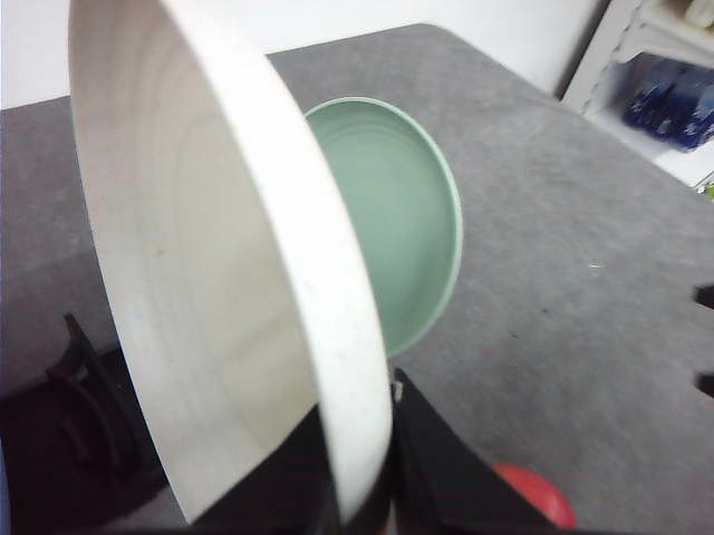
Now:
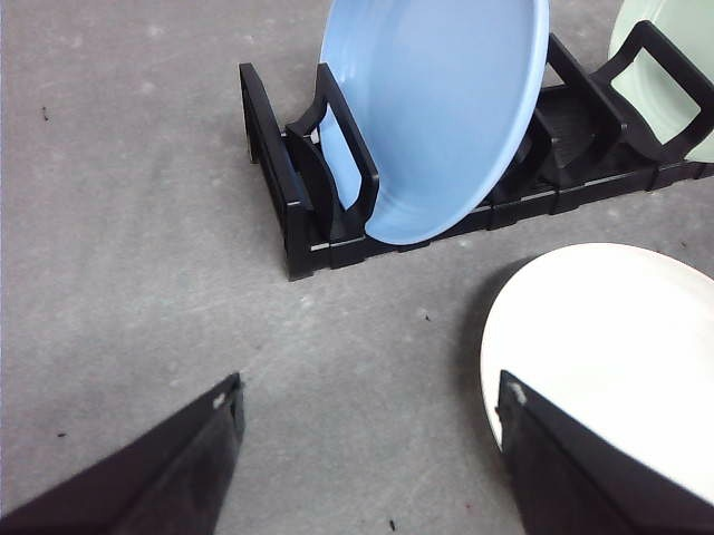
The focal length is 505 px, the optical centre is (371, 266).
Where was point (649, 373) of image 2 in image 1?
out of view
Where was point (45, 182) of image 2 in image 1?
out of view
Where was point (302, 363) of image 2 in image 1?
out of view
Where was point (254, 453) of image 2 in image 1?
out of view
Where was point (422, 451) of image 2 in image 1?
out of view
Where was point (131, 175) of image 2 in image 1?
out of view
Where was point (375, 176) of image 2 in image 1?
out of view
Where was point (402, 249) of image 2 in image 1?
out of view
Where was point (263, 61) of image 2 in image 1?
out of view
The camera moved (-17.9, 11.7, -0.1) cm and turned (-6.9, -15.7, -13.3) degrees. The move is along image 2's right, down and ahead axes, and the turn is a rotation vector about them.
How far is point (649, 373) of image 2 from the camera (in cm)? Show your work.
Same point in image 1: out of view, so can't triangulate
Depth ≈ 32.7 cm
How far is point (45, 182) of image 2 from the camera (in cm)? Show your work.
Same point in image 1: out of view, so can't triangulate
Depth ≈ 35.7 cm
